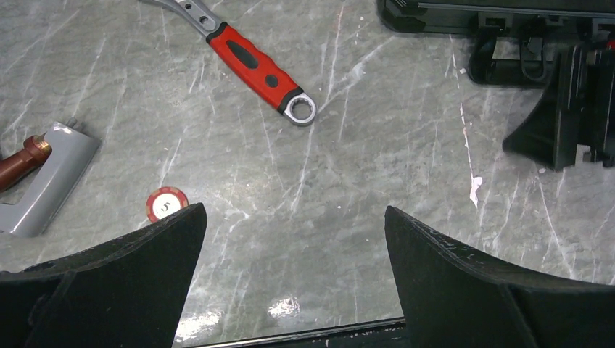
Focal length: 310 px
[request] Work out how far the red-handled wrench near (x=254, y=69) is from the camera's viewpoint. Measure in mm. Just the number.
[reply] 312
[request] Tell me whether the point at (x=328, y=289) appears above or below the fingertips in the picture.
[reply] below
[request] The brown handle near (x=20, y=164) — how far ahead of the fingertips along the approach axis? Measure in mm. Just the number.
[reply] 101
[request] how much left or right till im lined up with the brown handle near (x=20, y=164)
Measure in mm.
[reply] 253 left
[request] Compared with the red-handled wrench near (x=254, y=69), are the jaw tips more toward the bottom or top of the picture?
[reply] bottom
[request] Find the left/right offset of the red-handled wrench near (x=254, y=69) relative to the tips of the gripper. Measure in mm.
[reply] 48 left
